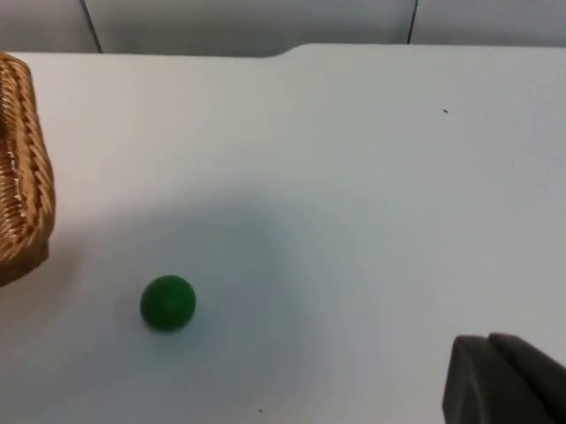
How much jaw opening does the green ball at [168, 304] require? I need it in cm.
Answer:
4.2 cm
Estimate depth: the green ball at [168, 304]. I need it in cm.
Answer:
42.0 cm
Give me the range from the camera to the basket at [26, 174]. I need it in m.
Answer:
0.362 m
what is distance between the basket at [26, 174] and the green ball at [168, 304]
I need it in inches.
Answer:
5.4 in
